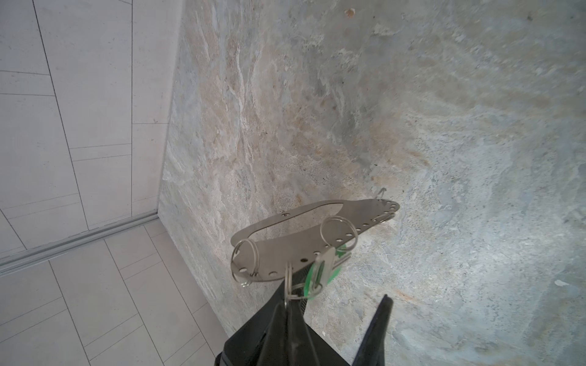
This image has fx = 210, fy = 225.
From the lens, the green key at (327, 269) is about 0.12 m away.
The spot at (204, 242) lies at roughly 0.59 m from the camera.
The spot at (385, 135) is at a depth of 0.23 m.
A string stretched from the spot at (385, 135) to the green key at (327, 269) would measure 0.17 m.
Along the viewing axis, the spot at (156, 312) lies beyond the spot at (444, 69) by 0.47 m.
Of the spot at (112, 45) and the spot at (384, 277), the one in front from the camera's view is the spot at (384, 277).
Seen from the camera, the spot at (417, 348) lies at a depth of 0.27 m.
